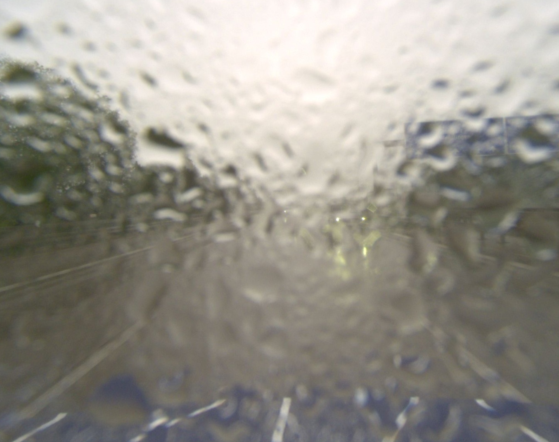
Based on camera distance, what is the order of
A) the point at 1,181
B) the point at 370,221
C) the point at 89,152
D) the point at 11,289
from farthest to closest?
the point at 89,152, the point at 1,181, the point at 370,221, the point at 11,289

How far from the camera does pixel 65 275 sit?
10.3 meters

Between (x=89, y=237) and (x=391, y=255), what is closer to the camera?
(x=391, y=255)

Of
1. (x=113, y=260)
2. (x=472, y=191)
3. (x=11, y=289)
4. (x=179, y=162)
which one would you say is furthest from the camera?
(x=179, y=162)

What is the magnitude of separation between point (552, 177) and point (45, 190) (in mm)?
67067

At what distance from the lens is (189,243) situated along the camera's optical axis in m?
18.7

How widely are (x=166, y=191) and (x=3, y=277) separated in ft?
171

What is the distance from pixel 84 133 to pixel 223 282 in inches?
1178

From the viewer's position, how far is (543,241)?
9.57 meters

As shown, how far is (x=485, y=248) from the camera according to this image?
12.2 m

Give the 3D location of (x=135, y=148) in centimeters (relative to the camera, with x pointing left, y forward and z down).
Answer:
(1717, 4534, -874)

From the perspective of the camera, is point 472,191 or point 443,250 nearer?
point 443,250

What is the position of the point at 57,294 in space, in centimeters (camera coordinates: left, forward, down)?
(457, 794, 151)

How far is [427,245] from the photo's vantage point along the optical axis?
14.2m

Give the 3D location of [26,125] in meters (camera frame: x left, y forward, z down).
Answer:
(19.61, 29.57, -7.46)

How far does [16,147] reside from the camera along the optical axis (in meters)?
29.4

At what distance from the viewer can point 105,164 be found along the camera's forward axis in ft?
152

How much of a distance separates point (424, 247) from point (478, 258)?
303 centimetres

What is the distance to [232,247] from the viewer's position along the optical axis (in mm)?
15805

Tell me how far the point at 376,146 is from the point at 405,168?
3.74 m

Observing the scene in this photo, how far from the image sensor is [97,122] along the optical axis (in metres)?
34.6

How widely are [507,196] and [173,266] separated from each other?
55.0 m

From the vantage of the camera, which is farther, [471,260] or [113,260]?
[113,260]
